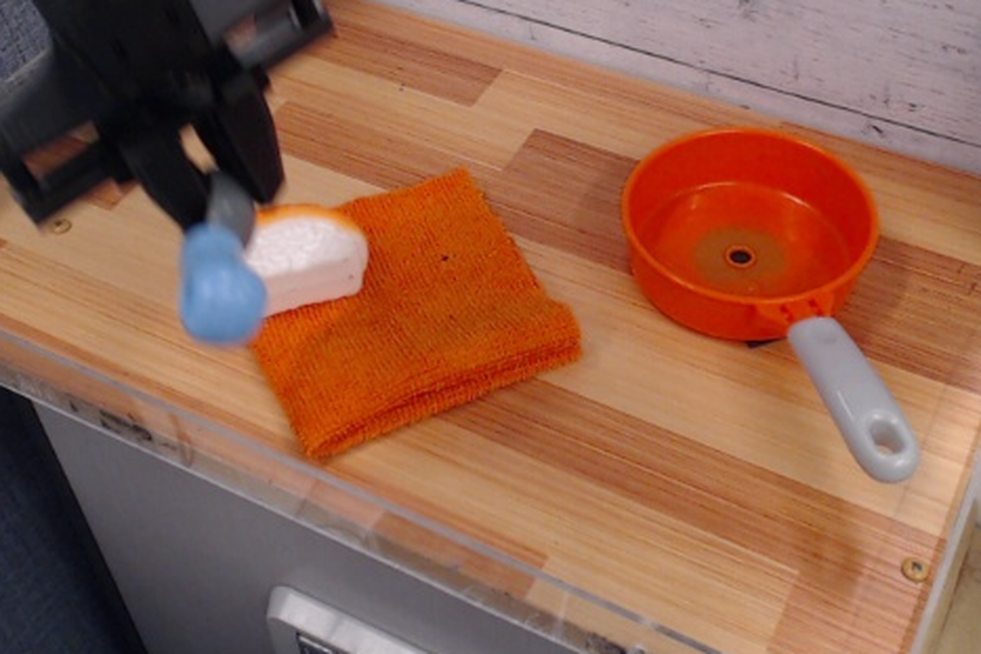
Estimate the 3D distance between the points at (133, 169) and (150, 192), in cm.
1.0
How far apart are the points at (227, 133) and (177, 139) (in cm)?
1.7
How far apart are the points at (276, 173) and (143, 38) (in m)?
0.070
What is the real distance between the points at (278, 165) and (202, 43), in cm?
5.4
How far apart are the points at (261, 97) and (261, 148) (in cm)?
1.8
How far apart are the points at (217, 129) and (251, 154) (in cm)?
1.6
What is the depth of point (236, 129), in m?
0.367
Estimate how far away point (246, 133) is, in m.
0.370
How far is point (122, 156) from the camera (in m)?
0.349
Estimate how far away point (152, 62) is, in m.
0.338
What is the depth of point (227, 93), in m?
0.359
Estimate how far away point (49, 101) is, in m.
0.345
